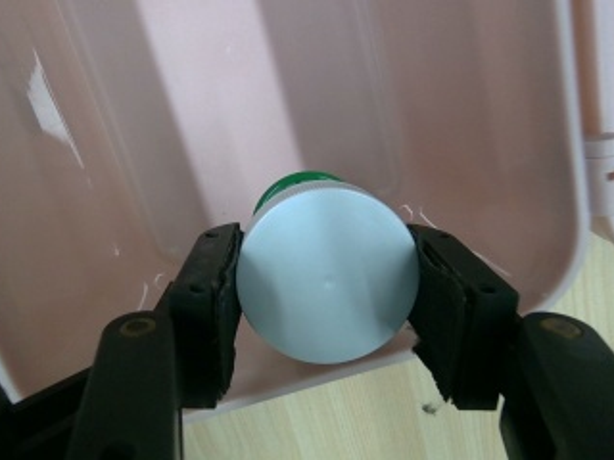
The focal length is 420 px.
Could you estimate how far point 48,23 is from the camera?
19.3 cm

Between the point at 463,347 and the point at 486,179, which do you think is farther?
the point at 486,179

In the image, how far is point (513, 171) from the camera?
0.125 m

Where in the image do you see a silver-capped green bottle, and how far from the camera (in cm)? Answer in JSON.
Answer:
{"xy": [325, 282], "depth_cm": 8.0}

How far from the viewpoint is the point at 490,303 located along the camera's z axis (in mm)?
67

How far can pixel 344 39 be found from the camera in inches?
8.24

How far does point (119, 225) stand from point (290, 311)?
171 mm

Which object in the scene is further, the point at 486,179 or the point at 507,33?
the point at 486,179

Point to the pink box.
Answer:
[23, 192]

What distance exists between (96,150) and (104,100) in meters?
0.026

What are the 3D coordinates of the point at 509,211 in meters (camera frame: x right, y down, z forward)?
(0.061, -0.006, 0.130)

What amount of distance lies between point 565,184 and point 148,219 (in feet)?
0.619

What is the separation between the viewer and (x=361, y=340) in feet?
0.271

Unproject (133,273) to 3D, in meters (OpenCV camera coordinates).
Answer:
(-0.094, 0.023, 0.221)

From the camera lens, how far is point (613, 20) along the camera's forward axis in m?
0.125

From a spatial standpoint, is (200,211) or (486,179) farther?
(200,211)

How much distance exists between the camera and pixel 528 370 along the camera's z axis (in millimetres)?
60

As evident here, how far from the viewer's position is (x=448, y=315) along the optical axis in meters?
0.074

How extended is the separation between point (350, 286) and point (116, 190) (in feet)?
0.581
